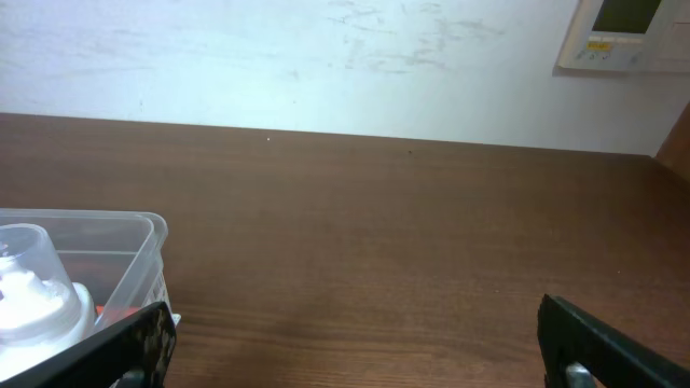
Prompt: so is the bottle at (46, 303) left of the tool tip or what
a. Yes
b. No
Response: a

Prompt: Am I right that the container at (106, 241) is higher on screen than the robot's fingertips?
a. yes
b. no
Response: a

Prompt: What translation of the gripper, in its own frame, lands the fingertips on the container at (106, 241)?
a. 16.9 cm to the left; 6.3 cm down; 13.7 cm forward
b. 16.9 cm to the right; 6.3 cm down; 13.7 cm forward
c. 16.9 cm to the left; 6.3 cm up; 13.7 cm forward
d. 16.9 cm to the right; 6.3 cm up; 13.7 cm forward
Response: a

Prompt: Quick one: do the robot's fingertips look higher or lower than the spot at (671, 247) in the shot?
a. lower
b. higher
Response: a

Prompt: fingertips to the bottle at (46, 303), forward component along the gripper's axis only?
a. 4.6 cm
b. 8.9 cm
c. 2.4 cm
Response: a

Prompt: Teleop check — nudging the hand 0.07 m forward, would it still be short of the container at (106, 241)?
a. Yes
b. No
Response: a

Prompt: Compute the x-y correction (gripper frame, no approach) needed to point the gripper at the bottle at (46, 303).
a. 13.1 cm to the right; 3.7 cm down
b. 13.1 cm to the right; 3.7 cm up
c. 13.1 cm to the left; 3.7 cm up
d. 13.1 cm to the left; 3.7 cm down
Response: d

